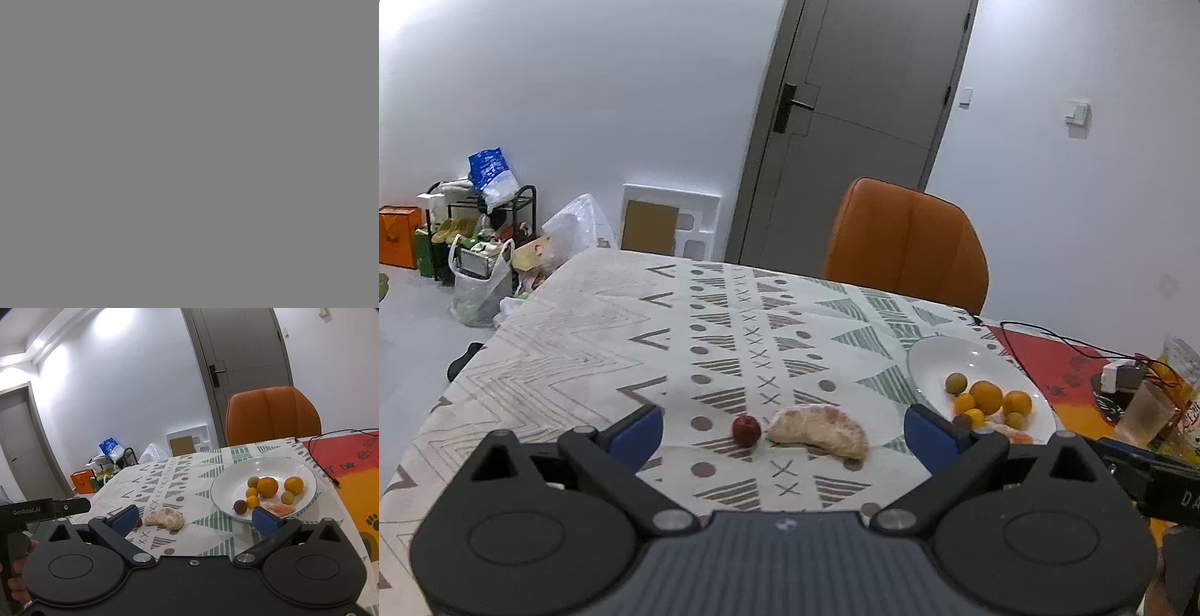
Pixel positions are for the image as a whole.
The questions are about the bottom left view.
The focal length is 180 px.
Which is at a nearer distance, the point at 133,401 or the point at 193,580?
the point at 193,580

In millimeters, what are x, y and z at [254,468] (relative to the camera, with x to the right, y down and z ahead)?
(137, 9, 392)

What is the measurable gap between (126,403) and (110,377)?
0.373m

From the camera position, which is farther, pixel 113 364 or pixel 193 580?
pixel 113 364

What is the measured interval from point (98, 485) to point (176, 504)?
215.4 centimetres

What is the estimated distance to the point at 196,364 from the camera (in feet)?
5.000

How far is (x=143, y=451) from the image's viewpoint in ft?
6.666

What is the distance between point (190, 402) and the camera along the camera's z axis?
1710 mm

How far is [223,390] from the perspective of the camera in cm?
160.6

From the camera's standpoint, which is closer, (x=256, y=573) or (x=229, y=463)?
(x=256, y=573)

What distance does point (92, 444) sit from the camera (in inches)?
82.69

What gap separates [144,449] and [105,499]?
1.577m

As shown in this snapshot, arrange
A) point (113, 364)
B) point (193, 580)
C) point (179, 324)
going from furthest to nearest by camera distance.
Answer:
point (113, 364) → point (179, 324) → point (193, 580)

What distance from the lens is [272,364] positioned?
55.04 inches

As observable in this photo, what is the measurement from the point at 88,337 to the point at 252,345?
75.38 inches

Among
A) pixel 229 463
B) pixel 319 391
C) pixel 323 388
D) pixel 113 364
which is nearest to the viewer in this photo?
pixel 229 463

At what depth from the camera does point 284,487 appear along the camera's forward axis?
30.7 cm

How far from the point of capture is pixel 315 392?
1.054 meters

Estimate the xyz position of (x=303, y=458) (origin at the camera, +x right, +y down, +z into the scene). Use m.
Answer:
(0.284, -0.017, 0.400)

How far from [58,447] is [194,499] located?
282.0 cm

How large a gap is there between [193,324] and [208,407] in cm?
89.6

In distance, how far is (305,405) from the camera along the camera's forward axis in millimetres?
683

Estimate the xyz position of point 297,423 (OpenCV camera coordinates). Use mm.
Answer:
(497, -196, 732)
